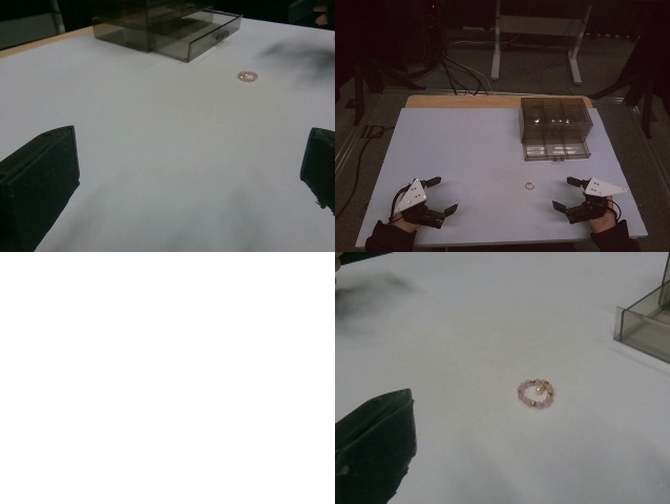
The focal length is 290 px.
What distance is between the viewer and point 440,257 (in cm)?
48.2

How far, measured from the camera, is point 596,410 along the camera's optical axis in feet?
0.599

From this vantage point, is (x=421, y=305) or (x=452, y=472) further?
(x=421, y=305)

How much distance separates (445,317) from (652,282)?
0.773 feet

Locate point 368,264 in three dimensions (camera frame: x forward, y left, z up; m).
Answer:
(0.502, 0.223, 0.189)

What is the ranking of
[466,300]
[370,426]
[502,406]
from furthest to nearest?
[466,300] → [502,406] → [370,426]

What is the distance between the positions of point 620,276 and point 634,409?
0.222m

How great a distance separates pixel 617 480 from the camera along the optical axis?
0.471 ft

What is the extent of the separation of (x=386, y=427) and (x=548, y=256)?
16.22 inches

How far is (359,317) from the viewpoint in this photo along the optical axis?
0.340m

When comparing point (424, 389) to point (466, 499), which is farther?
point (424, 389)

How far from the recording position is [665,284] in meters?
0.241

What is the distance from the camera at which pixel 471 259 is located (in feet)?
1.504

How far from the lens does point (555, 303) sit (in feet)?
1.005

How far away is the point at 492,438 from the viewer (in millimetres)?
178

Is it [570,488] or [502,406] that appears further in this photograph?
[502,406]

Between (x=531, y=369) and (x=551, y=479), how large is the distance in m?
0.096

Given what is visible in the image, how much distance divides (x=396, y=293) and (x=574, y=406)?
0.973ft

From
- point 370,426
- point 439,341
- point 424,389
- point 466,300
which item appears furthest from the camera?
point 466,300

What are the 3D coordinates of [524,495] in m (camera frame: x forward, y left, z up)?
(0.146, -0.012, -0.060)

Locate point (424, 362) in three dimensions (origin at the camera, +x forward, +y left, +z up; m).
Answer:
(0.252, 0.066, 0.013)

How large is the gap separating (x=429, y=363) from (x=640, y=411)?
0.169 meters

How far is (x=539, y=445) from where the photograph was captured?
16.8 centimetres
